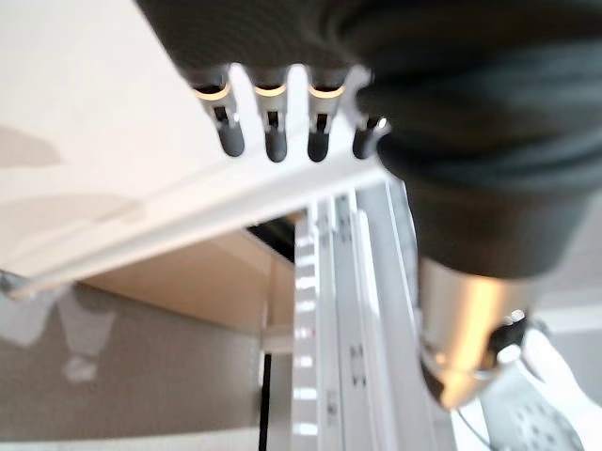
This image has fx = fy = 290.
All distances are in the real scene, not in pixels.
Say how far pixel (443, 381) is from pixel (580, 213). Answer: 8.8cm.
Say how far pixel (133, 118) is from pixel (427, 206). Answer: 23.1cm.
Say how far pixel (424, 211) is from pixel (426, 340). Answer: 6.5cm.
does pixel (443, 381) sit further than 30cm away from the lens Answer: No.
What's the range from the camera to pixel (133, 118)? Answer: 21.7cm.
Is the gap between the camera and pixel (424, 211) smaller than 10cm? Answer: Yes.
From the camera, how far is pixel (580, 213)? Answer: 6.0cm.
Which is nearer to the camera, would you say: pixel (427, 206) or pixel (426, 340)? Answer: Pixel (427, 206).
